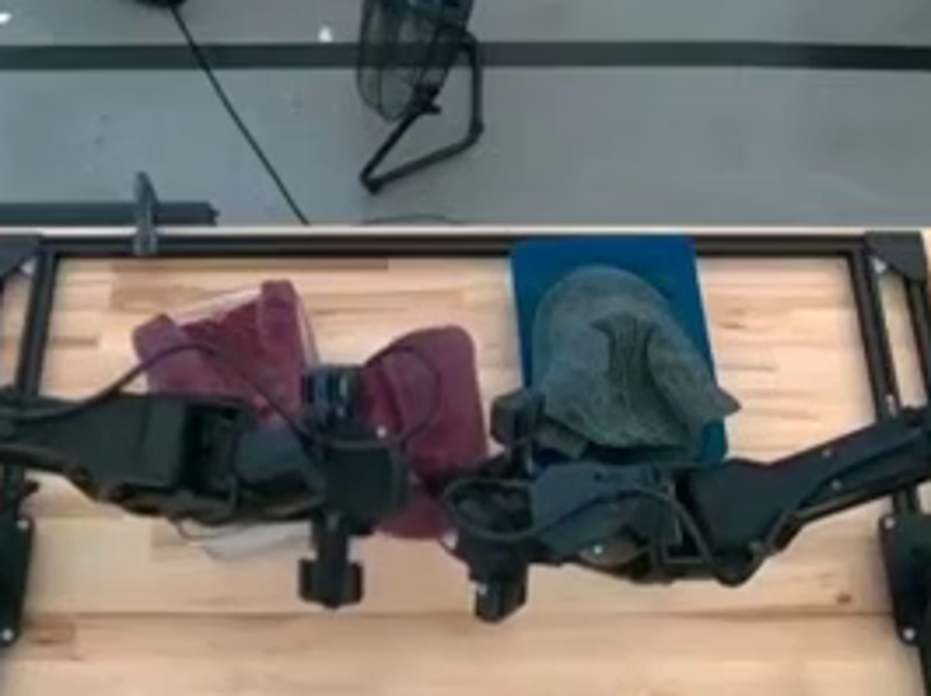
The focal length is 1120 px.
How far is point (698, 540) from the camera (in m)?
0.770
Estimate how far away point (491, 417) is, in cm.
82.6
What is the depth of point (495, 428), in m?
0.826
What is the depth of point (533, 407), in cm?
83.0
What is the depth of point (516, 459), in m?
0.853
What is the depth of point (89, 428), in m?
0.700
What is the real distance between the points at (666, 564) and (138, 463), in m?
0.354
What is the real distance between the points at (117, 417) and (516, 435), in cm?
28.6
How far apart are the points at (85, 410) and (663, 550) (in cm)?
39.1
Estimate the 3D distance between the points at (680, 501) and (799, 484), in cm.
8.6
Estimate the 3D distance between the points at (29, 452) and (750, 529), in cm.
47.0
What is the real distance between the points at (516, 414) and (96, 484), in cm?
29.8
